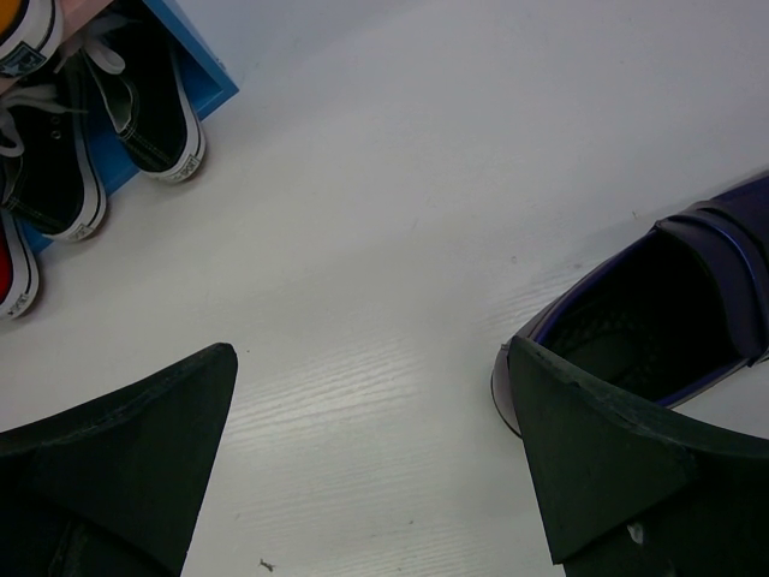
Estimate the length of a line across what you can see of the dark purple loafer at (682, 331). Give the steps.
Physical size ≈ 8.3 cm
Endpoints: (636, 243), (710, 384)
Size in the image = √((710 - 636)² + (384 - 243)²) = 159 px
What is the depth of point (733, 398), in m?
0.301
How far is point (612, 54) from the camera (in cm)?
37.4
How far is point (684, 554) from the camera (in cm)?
6.6
